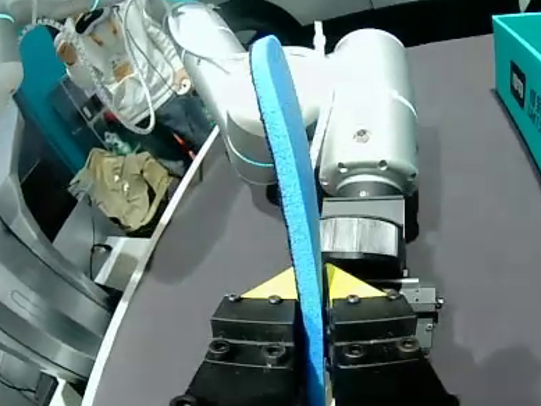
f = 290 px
Estimate how far point 167,192 lies from the insole located at 287,160 in the physical scene. Measure in metres. Just the number.

1.762

Looking at this photo, would you say the insole located at 287,160 is nearer to the camera than point 513,2?

yes

Which of these two is further from the camera: point 398,20, point 157,351?

point 398,20

Judge whether point 125,200 lies more than 1m away from the camera.

yes

What is the distance between the camera and point 263,161 (metres)? Just the number.

0.348

camera to point 148,309 distance pls
Measure in metres. Just the number.

0.428

